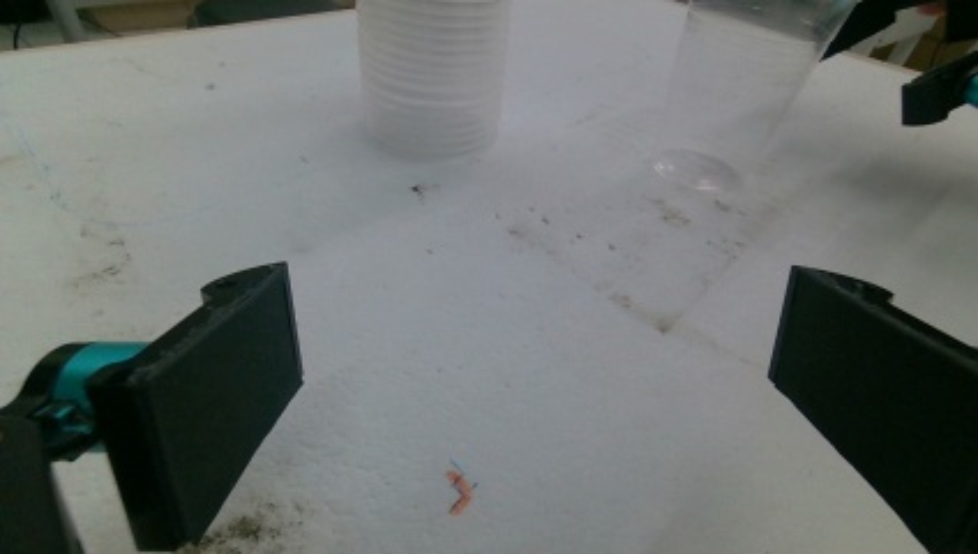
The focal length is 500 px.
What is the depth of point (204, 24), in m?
0.98
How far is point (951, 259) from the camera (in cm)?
23.2
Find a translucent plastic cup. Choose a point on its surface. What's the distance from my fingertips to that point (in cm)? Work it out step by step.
Where the fingertips would meet: pixel (531, 310), depth ≈ 11.4 cm
Translucent plastic cup: pixel (432, 40), depth ≈ 20.7 cm
Ahead = object depth − fingertip depth = 20.7 − 11.4 = 9.3 cm
Right of the fingertips ≈ -3.3 cm
Down from the fingertips ≈ -10.6 cm
Total distance = √(ahead² + right² + down²) = √(9.3² + (-3.3)² + (-10.6)²) = 14.5 cm
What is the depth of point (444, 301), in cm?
17.3
